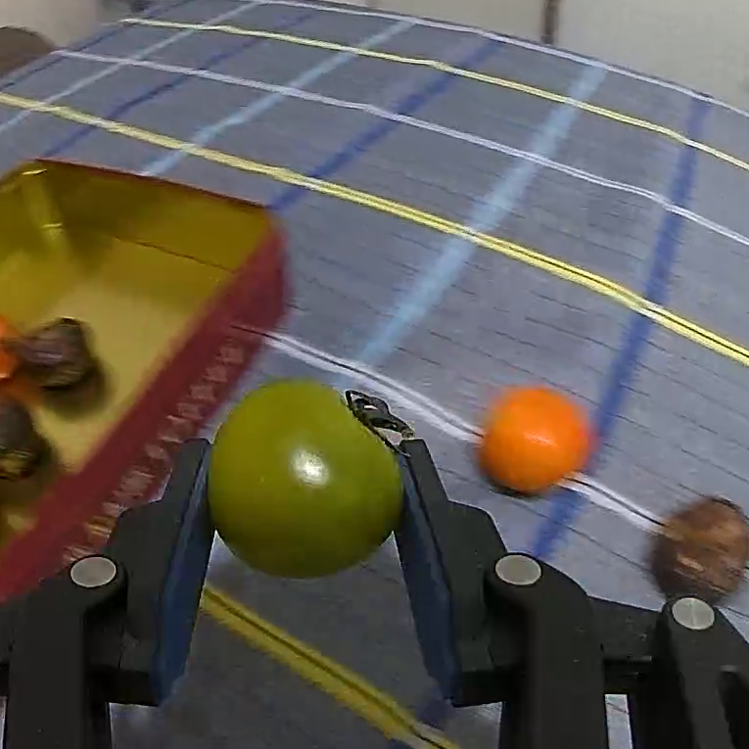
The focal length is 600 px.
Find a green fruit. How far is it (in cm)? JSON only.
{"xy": [303, 484], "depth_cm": 9.2}
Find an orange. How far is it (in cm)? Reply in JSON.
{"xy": [537, 440], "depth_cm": 18.5}
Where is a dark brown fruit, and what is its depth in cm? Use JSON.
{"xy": [705, 541], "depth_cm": 15.3}
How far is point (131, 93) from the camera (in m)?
0.496
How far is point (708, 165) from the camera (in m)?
0.351
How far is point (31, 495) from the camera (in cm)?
21.7
